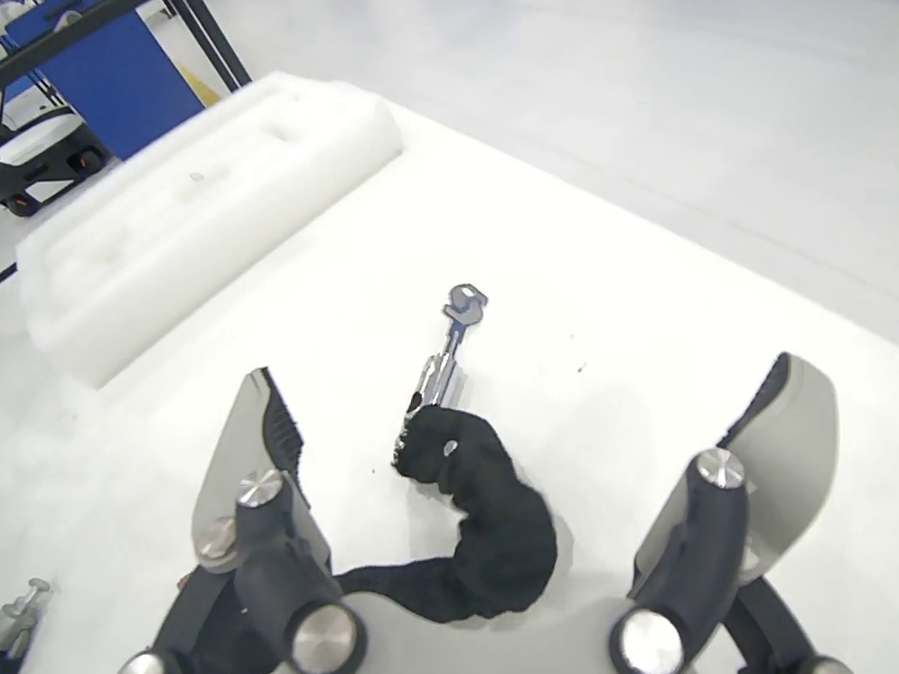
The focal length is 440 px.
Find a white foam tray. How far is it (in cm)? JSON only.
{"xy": [176, 222], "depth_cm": 32.3}
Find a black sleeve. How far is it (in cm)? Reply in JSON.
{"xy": [501, 566], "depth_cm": 13.5}
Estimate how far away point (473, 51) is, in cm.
205.3
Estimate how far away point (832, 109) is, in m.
1.243
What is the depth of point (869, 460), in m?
0.162
